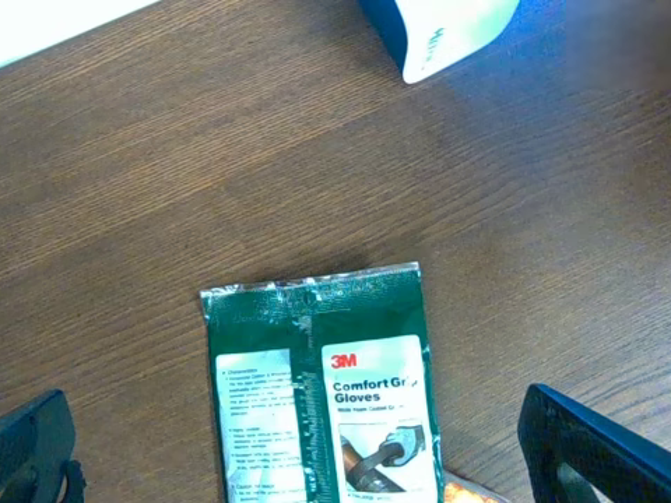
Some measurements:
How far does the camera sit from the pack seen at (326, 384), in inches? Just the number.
11.0
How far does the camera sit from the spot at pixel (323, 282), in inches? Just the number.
11.3
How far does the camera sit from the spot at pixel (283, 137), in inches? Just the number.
12.8
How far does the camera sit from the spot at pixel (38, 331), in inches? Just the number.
11.5
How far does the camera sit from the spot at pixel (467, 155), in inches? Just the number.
13.1
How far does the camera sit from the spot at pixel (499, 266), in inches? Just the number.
12.7
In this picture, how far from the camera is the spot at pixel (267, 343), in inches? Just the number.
11.3
